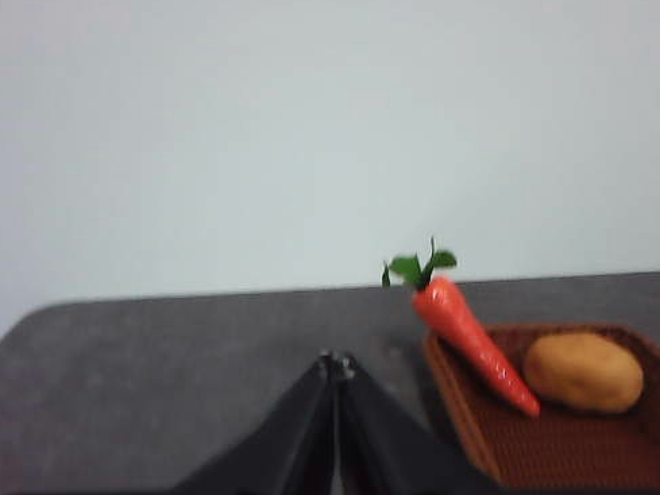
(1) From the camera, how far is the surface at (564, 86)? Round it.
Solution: 0.78 m
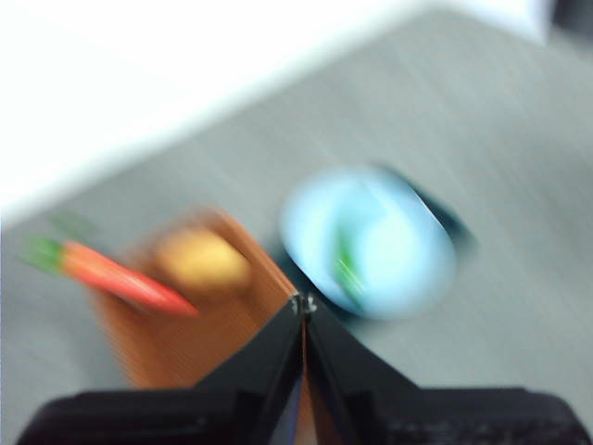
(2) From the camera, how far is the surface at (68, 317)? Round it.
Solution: 0.57 m
